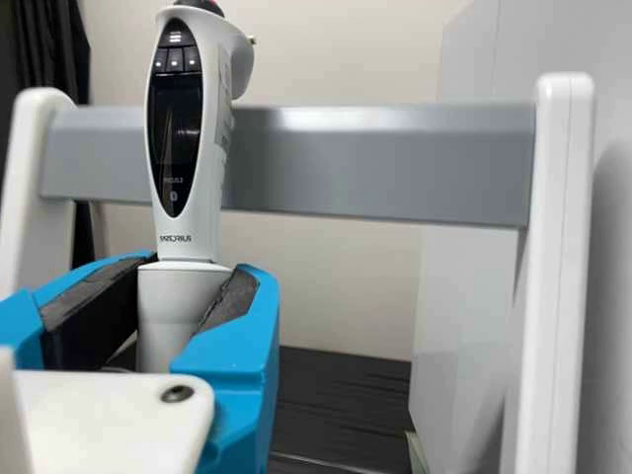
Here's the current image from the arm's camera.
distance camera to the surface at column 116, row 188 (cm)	22.9
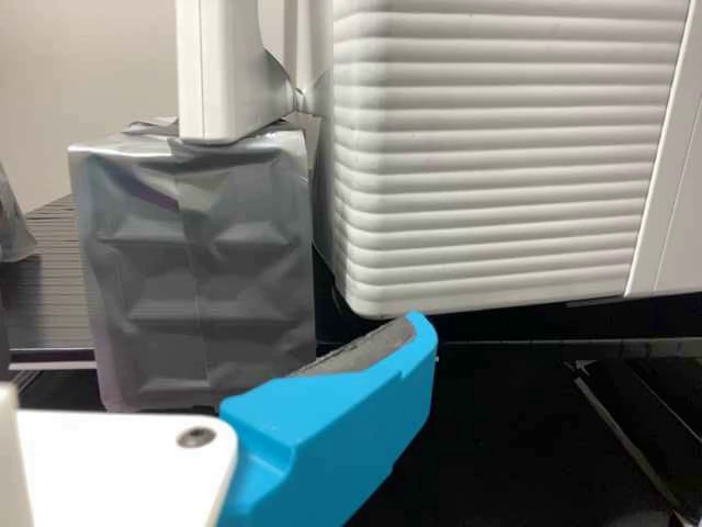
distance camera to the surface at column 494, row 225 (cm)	19.2
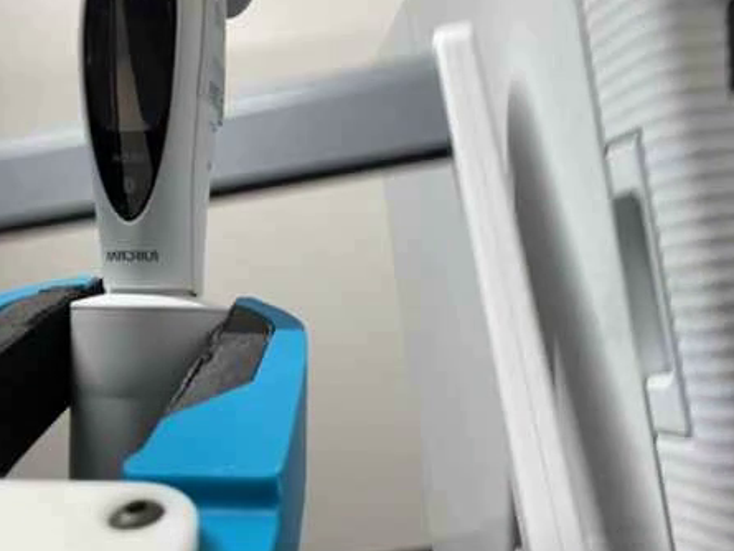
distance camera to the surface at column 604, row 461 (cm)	31.2
